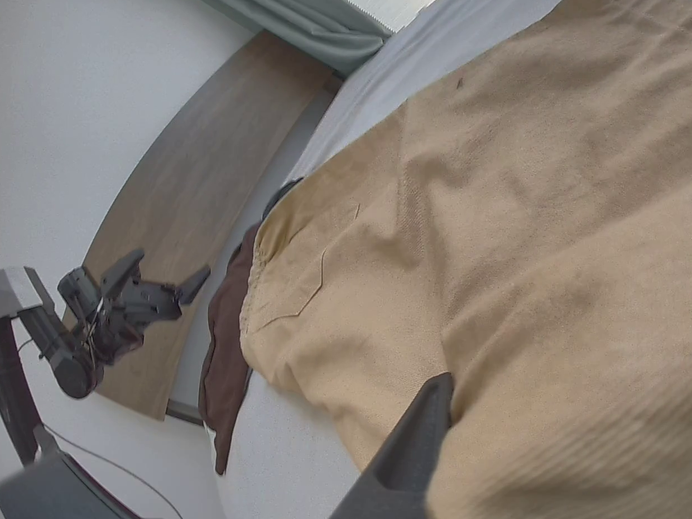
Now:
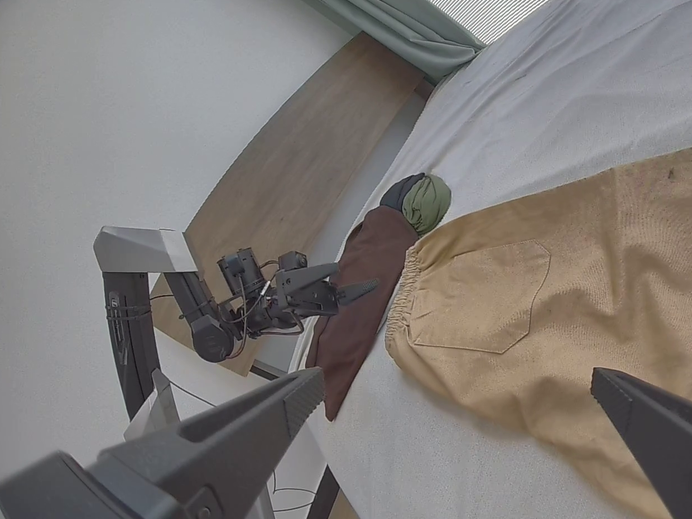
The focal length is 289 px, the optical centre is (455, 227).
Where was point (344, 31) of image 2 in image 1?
[245, 30]
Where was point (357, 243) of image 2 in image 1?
[234, 266]
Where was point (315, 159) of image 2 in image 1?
[210, 173]
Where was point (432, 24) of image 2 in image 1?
[336, 15]
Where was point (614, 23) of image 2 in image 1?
out of view
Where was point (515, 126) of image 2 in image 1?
[389, 107]
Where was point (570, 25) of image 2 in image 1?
out of view
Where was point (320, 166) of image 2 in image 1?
[216, 179]
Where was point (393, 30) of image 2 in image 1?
[295, 24]
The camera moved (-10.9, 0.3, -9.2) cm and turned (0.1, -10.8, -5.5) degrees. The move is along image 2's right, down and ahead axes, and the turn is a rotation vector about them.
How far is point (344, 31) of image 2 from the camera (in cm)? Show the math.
In image 1: (245, 30)
Lens distortion: too large to triangulate
Estimated depth ≈ 119.0 cm
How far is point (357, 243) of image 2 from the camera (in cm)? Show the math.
In image 1: (234, 266)
Lens distortion: too large to triangulate
Estimated depth ≈ 61.9 cm
